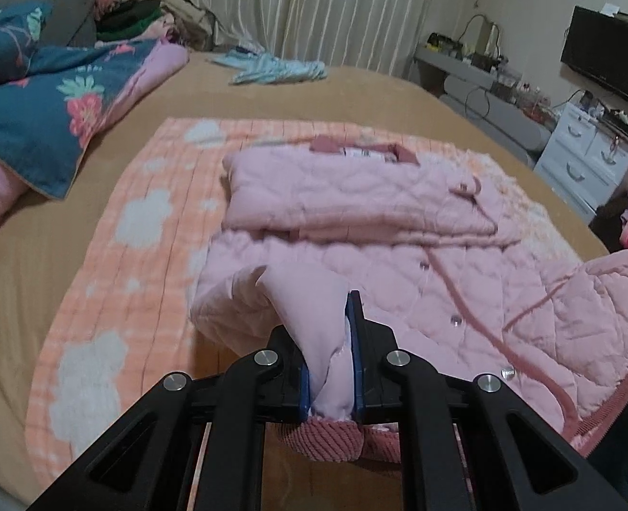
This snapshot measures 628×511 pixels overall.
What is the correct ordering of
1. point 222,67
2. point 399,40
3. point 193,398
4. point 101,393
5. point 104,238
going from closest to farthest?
point 193,398 → point 101,393 → point 104,238 → point 222,67 → point 399,40

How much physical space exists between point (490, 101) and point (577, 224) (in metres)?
1.454

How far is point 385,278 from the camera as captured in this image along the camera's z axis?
34.6cm

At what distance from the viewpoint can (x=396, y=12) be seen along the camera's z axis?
1.993 meters

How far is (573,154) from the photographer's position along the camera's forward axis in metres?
1.077

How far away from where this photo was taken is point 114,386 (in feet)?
0.717

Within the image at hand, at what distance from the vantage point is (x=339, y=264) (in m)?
0.355

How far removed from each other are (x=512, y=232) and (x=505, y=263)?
0.088m

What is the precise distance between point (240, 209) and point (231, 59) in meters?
1.255

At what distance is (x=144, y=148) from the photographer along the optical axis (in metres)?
0.533

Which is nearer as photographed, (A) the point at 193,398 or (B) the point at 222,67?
(A) the point at 193,398

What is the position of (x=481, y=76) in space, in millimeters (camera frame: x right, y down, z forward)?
(1320, -1397, 1737)

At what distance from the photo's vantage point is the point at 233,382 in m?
0.070

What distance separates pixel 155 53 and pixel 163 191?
0.964 metres

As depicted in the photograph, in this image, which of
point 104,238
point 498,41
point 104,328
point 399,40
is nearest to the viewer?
point 104,328

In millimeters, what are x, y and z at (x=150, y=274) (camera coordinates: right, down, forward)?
(-201, 27, 324)

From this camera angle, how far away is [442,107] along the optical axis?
123.5 cm

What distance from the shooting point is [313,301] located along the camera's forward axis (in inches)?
3.95

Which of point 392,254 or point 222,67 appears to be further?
point 222,67

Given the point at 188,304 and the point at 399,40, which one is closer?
the point at 188,304

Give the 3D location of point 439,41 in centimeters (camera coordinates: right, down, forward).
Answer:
(124.1, -212.5, 218.0)

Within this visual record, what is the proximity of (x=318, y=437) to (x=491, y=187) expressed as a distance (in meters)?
0.628

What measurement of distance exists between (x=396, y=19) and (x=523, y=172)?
2.296 meters
